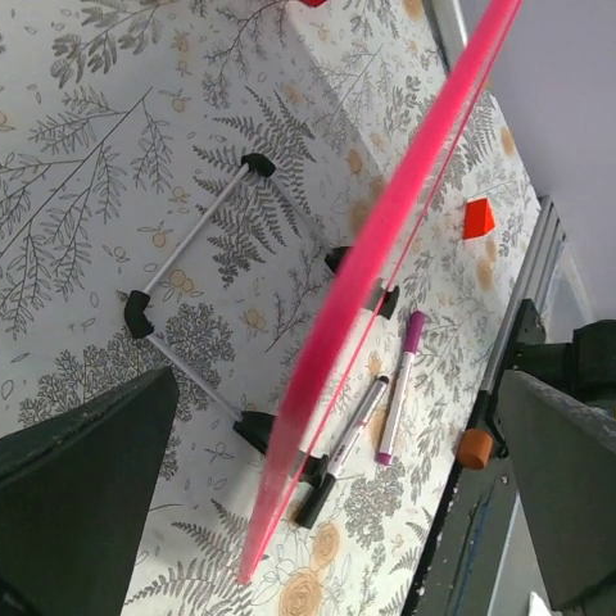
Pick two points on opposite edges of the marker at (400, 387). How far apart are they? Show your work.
Physical size ~ 14.1 cm
Endpoints: (383, 463), (418, 310)
Apparent size = sqrt((418 - 383)**2 + (463 - 310)**2) = 157 px
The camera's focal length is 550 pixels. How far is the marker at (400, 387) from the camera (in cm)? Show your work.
Depth = focal length * physical size / apparent size = 550 * 14.1 / 157 = 49.4 cm
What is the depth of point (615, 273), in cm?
88.9
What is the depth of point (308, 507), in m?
0.376
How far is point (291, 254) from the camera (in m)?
0.400
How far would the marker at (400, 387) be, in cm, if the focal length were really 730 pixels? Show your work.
Depth = focal length * physical size / apparent size = 730 * 14.1 / 157 = 65.6 cm
